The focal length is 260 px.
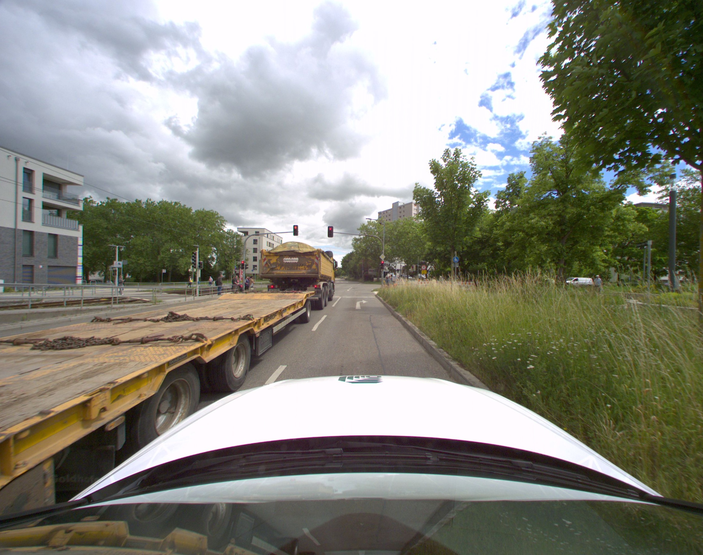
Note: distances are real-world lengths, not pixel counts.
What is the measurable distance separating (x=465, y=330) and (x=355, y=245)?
57533 millimetres

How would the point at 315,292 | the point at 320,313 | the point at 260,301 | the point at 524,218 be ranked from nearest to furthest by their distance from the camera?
the point at 260,301 → the point at 315,292 → the point at 320,313 → the point at 524,218

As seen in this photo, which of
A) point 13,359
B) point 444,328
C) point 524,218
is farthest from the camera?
point 524,218

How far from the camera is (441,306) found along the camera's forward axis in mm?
6948

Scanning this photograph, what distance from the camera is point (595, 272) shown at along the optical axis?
20.6m

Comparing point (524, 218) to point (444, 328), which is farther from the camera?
point (524, 218)

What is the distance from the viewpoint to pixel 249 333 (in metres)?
4.09

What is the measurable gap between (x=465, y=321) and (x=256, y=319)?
390cm

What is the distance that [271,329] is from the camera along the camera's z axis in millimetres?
4958

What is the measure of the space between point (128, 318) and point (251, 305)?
212 centimetres

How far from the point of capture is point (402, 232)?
5695cm

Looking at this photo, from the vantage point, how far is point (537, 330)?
364cm

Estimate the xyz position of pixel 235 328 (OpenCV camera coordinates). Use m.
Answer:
(-1.56, 0.66, 3.37)

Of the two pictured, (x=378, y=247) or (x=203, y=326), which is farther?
(x=378, y=247)

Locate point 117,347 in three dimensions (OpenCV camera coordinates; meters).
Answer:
(-2.18, 0.64, 2.40)

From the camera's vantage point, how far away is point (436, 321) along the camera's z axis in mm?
6466

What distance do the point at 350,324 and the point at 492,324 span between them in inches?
197

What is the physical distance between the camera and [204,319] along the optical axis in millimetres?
3832

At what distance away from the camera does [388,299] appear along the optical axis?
14.6m

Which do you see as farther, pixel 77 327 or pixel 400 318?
pixel 400 318

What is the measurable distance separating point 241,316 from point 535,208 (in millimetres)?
21048

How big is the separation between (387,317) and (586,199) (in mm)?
15893

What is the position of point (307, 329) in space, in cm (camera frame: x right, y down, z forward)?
(-143, 153, 764)
